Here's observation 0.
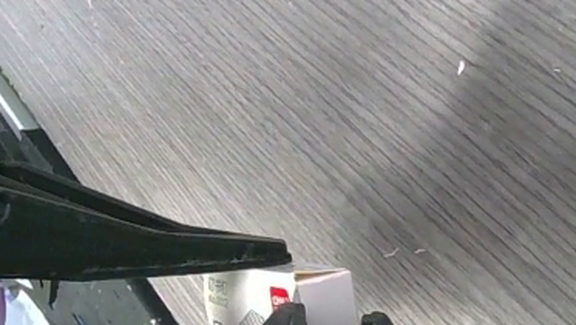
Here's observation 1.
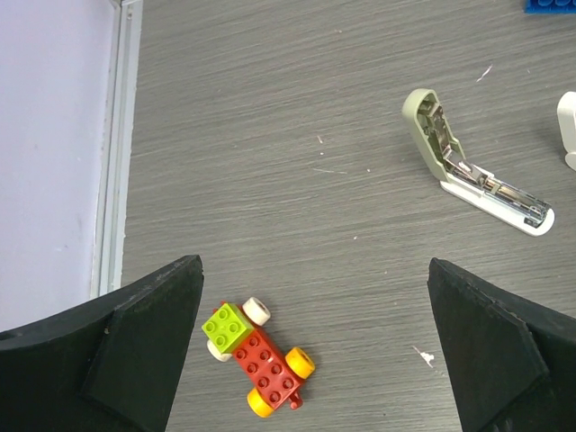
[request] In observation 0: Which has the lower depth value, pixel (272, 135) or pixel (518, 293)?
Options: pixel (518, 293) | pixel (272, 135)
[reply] pixel (518, 293)
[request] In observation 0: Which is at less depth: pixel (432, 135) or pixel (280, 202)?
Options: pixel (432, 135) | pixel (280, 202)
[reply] pixel (432, 135)
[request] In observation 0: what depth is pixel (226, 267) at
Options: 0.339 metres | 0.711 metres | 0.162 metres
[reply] 0.162 metres
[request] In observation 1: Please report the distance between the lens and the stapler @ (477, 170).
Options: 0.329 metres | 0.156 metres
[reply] 0.329 metres
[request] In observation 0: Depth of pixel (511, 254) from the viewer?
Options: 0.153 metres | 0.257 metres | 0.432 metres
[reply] 0.153 metres
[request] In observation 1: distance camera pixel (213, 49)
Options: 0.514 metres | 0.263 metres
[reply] 0.514 metres
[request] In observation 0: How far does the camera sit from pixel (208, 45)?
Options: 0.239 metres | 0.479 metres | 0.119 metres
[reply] 0.239 metres
